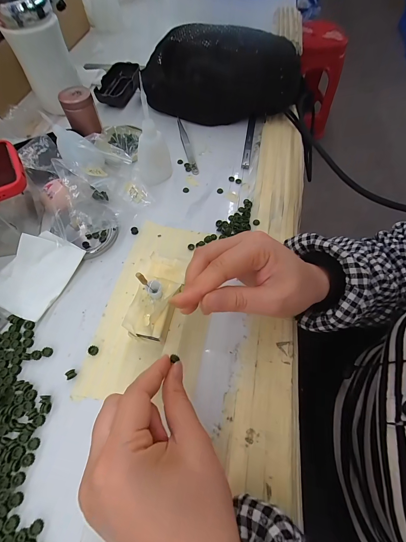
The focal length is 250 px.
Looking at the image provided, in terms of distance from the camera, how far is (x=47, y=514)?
0.641 feet

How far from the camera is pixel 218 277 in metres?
0.18

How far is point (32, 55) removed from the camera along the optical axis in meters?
0.35

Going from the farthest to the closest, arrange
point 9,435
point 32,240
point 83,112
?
1. point 83,112
2. point 32,240
3. point 9,435

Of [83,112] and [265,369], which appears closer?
[265,369]

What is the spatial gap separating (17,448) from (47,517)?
0.180 feet

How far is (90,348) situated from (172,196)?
21.0 cm

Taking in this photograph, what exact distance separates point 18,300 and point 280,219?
1.028ft

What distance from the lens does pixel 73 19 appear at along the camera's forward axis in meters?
0.53

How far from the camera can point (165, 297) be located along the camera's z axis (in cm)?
23.9

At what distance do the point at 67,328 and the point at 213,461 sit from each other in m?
0.19

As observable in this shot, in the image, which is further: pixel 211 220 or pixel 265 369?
pixel 211 220

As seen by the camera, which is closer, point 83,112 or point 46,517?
point 46,517

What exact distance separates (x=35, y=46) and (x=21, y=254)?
31.1cm

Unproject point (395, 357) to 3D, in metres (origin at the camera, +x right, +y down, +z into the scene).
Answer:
(0.176, 0.078, 0.238)

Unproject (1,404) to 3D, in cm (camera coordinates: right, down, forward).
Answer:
(-17.4, 11.5, 21.8)

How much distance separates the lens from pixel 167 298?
0.24 m

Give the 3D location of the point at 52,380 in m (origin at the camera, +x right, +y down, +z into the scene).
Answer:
(-0.139, 0.100, 0.234)

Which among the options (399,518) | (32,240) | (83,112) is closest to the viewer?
(399,518)

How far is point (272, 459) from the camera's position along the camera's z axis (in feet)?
0.69

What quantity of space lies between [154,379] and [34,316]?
0.543 feet

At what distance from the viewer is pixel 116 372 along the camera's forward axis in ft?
0.78

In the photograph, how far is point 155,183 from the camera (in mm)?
347
